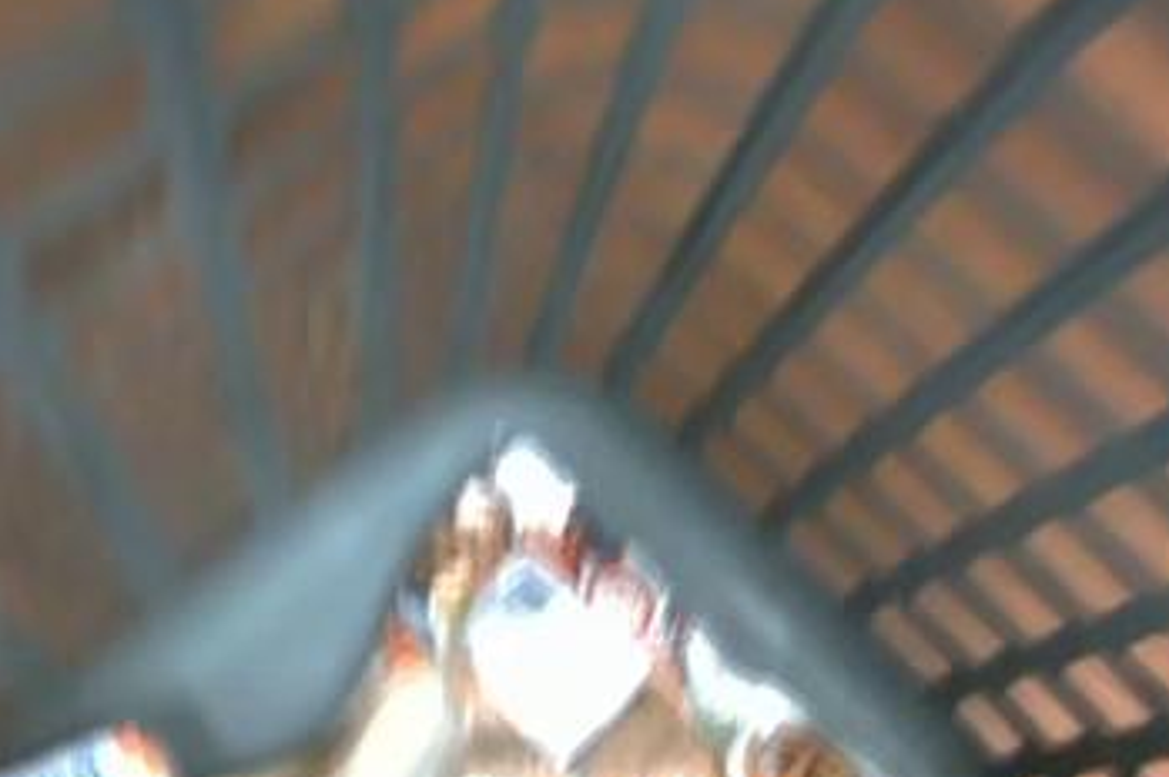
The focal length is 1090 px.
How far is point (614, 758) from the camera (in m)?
0.30
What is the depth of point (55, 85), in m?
0.14
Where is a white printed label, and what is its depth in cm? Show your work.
Pixel: (557, 651)
Edges: (481, 604), (617, 713)
Apparent size = √((617 − 481)² + (713 − 604)²) = 174 px
True size ≈ 5.0 cm
Distance = focal length × true size ÷ apparent size = 1090 × 5.0 ÷ 174 = 31.3 cm
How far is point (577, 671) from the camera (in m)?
0.31
